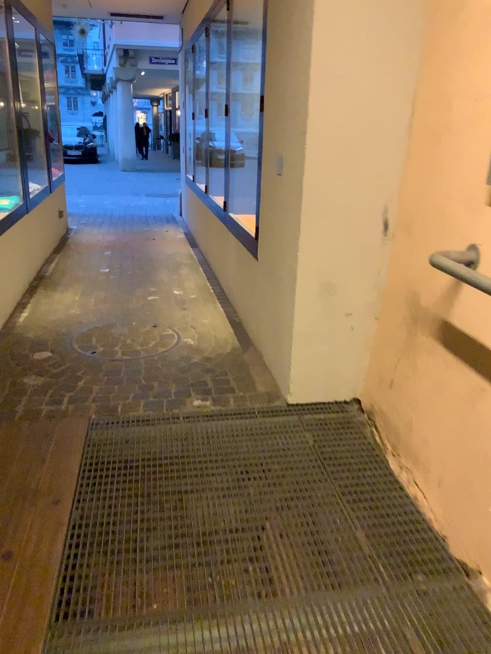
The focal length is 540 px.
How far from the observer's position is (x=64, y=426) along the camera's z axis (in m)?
2.34

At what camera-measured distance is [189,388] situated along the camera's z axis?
8.94 ft

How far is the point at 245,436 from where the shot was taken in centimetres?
234

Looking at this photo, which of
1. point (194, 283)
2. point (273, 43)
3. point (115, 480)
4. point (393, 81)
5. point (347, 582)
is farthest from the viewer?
point (194, 283)

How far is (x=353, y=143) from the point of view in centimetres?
225

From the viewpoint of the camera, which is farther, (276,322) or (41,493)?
(276,322)

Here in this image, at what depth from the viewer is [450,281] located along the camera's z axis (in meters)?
1.92

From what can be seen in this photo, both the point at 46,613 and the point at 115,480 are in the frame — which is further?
the point at 115,480

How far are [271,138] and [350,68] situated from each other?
1.80 feet

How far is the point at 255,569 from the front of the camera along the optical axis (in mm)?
1626

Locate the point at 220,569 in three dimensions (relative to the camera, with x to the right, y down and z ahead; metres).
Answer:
(-0.07, 0.75, 1.62)

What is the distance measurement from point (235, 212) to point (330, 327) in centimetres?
214

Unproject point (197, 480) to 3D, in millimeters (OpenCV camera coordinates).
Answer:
(-178, 601, 2023)

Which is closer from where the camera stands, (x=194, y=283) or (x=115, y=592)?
(x=115, y=592)

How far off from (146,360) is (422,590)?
73.8 inches

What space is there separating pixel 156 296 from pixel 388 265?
2175 mm

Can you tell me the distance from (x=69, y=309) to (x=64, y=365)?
98cm

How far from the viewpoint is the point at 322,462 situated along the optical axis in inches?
85.0

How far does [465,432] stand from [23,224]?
353 centimetres

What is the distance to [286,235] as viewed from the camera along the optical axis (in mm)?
2492

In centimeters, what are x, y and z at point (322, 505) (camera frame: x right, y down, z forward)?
(27, 66, 190)

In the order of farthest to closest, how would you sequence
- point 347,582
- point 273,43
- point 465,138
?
1. point 273,43
2. point 465,138
3. point 347,582

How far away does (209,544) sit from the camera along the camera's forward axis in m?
1.72
